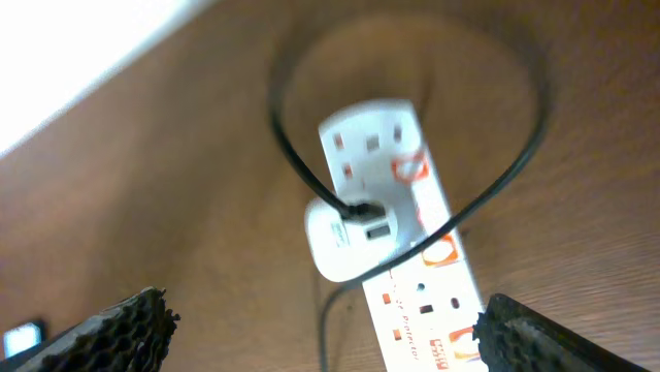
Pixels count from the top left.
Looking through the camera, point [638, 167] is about 0.186 metres away.
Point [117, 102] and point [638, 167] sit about 0.467 metres from each other.
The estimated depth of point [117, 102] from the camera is 0.381 metres.
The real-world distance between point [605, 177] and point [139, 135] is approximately 0.403 metres.
